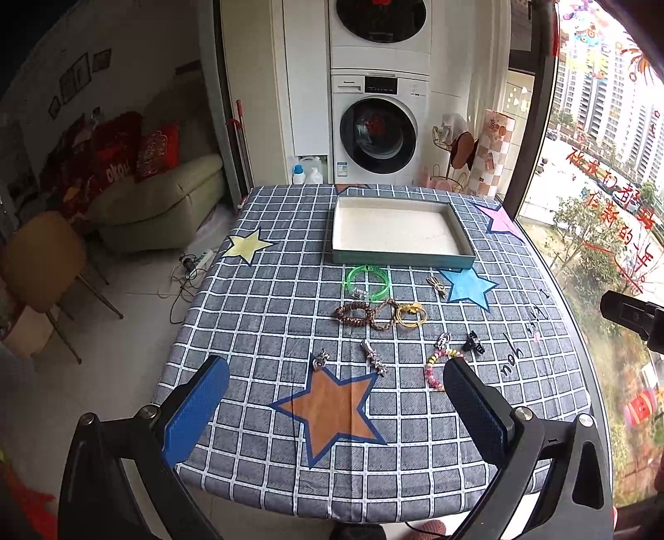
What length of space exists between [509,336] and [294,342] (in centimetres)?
37.5

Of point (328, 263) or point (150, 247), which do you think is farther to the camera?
point (150, 247)

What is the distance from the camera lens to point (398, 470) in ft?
0.847

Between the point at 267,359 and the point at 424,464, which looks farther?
the point at 267,359

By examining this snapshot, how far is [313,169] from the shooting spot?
1.553m

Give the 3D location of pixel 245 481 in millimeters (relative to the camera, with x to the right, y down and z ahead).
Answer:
(-117, 257, 245)

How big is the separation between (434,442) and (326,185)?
0.680 meters

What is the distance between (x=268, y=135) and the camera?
3.855 feet

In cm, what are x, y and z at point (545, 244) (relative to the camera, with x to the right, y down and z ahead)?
(121.8, -23.1, 109.8)

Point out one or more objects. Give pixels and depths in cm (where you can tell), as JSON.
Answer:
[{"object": "green bangle", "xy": [367, 283]}, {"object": "sofa", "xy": [157, 195], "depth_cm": 100.7}, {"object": "yellow bracelet", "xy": [411, 314]}, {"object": "chair", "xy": [41, 257]}, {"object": "black clip", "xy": [473, 342], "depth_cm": 36.5}, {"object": "brown bead bracelet", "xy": [355, 314]}]

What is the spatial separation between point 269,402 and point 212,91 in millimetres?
1474

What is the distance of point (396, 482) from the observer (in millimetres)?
246

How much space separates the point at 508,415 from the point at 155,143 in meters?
1.964

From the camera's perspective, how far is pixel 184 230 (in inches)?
46.25

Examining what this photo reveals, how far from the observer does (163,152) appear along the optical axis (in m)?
1.230

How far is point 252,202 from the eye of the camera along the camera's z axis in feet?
2.207

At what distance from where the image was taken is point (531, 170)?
3.247ft

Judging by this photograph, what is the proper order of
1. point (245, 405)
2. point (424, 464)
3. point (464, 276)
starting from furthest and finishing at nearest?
point (464, 276) > point (245, 405) > point (424, 464)
